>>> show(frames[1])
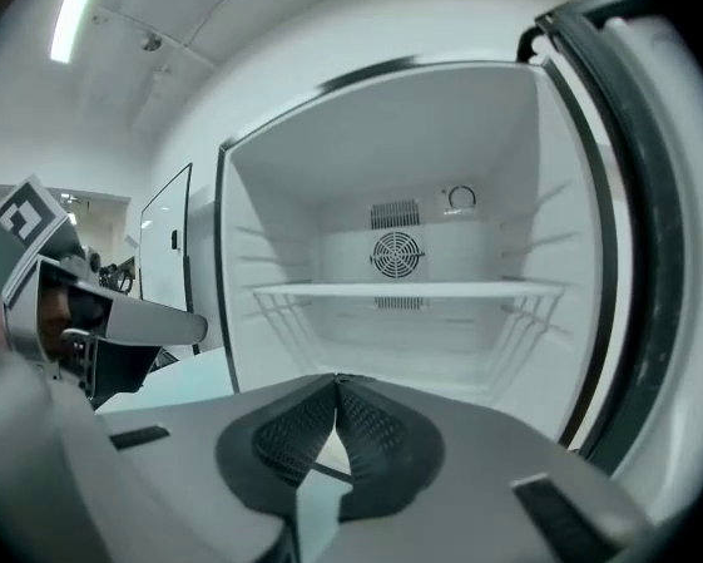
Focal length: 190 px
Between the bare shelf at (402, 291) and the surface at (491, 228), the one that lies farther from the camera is the surface at (491, 228).
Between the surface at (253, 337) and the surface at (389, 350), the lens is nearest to the surface at (253, 337).
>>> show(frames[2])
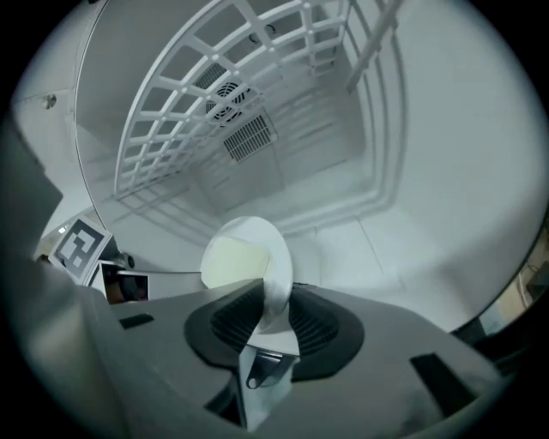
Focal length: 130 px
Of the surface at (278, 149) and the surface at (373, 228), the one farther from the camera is the surface at (278, 149).
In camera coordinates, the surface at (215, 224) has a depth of 30.0 cm.
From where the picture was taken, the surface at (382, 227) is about 12.8 cm away.
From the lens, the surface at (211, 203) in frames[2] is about 28.7 cm away.
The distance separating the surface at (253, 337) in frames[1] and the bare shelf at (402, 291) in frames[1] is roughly 21.2 cm.
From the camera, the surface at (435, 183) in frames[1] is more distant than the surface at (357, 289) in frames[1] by 9.2 cm.
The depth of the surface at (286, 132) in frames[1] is 17.7 cm.
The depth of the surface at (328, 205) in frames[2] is 21.4 cm.
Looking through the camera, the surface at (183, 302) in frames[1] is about 84.1 cm away.
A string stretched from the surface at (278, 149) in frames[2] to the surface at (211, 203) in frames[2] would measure 19.4 cm.
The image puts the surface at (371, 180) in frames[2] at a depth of 17.1 cm.
